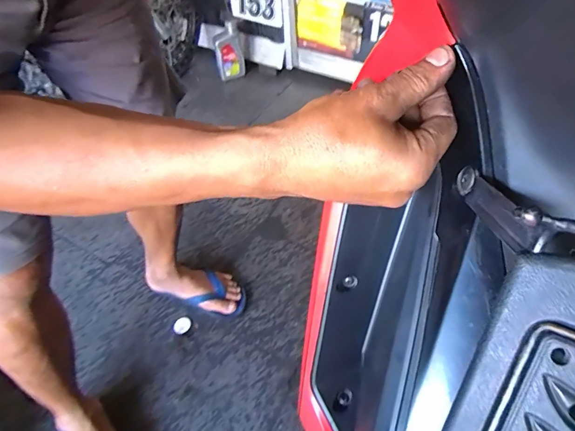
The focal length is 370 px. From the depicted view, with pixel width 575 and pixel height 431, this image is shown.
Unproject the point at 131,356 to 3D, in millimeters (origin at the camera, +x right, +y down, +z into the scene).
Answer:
(-367, 335, 904)

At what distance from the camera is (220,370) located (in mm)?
848

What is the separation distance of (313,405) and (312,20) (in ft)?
4.32

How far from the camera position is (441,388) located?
0.729 feet

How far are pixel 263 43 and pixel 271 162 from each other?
144.7 cm

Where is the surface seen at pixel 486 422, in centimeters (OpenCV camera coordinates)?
(9.3, 9.7, 16.8)

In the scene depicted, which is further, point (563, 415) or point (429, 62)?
point (429, 62)

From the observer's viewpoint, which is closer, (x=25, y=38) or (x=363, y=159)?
(x=363, y=159)

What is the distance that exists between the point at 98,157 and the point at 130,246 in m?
0.90

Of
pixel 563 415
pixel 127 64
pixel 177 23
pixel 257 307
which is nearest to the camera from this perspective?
pixel 563 415

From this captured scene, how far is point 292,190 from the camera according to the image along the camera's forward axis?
0.773ft

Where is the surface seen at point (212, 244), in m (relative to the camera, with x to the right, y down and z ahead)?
(-0.209, 0.081, 1.052)

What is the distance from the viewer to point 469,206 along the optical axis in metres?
0.22

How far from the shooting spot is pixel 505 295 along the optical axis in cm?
16.9

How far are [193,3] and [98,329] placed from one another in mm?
1266

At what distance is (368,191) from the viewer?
0.23 m

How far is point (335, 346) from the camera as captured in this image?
35.4cm

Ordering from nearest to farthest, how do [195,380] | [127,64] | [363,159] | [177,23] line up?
[363,159]
[127,64]
[195,380]
[177,23]

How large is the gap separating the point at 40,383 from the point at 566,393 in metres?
0.74

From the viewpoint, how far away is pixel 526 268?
164mm

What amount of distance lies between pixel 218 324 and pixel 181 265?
17.0 centimetres

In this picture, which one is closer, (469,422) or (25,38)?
(469,422)

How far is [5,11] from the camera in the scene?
0.40m
